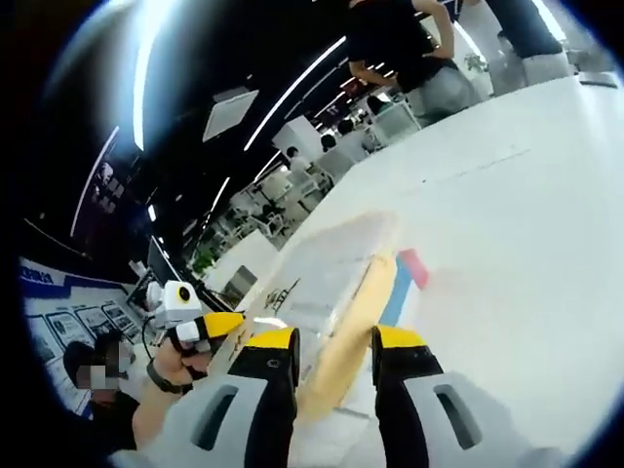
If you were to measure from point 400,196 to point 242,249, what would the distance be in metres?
1.866

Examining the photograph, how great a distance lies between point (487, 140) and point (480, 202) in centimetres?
24.5

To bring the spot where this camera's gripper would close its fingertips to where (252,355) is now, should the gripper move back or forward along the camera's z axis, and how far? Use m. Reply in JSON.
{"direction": "back", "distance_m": 0.053}

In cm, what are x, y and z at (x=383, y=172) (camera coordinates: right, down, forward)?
(17.5, -21.5, 65.3)

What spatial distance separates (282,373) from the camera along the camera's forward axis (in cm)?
6.5

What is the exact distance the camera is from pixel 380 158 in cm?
84.0

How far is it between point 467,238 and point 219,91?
3.492 meters

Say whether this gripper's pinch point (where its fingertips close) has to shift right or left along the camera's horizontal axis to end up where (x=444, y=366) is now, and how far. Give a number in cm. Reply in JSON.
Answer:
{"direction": "right", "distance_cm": 8.1}

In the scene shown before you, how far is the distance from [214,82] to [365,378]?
3347mm

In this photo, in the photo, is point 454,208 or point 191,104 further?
point 191,104

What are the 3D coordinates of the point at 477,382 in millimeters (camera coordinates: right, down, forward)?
(107, 108, 93)

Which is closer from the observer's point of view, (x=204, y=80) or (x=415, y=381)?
(x=415, y=381)

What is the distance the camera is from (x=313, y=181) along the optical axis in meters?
3.345

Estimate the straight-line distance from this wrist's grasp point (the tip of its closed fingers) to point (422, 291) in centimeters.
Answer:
11.8

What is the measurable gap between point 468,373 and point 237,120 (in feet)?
13.736

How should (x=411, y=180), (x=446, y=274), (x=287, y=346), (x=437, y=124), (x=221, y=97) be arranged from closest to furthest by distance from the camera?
(x=287, y=346) < (x=446, y=274) < (x=411, y=180) < (x=437, y=124) < (x=221, y=97)

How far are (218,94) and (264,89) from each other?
3.327 ft

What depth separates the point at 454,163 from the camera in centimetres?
36.6

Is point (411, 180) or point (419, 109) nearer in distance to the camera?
point (411, 180)

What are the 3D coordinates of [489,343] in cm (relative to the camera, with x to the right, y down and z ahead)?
(12.5, 8.5, 11.0)

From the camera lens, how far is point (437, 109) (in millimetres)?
759

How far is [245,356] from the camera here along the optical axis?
73mm

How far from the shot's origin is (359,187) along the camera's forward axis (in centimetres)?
68.9

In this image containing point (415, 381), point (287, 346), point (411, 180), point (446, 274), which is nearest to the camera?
point (415, 381)

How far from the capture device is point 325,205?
81.8cm

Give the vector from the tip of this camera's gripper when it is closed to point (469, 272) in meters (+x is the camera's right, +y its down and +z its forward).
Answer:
(0.132, -0.018, 0.049)

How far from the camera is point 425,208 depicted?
0.323 m
